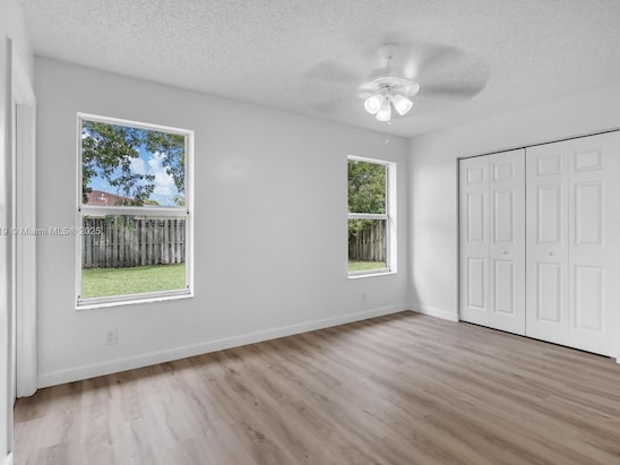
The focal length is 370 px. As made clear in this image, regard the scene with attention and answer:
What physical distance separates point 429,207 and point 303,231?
190 cm

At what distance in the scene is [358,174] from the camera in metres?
4.98

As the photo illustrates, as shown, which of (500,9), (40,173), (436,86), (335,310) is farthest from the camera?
(335,310)

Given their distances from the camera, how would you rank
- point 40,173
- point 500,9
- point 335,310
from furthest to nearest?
point 335,310
point 40,173
point 500,9

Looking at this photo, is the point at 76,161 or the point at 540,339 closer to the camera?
the point at 76,161

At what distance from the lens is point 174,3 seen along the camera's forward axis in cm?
222

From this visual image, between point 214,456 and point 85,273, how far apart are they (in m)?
1.99

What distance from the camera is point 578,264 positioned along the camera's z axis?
365 centimetres

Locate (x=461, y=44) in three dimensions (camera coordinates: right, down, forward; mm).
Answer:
(1088, -1351, 2625)

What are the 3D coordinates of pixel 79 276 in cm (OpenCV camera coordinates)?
(-192, 37, 313)

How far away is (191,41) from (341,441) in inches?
111

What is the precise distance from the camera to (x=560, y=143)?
3.79 m

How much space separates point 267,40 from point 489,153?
10.1 feet

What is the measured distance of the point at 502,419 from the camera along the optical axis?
2.36 m

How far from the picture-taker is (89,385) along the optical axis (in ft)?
9.59

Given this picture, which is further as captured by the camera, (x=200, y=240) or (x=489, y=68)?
(x=200, y=240)

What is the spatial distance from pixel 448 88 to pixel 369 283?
102 inches

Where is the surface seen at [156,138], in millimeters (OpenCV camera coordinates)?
(-1436, -882, 3491)

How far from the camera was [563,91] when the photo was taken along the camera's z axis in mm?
3506

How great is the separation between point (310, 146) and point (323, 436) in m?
3.12

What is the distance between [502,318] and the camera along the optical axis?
4.31m

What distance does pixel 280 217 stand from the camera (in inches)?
163
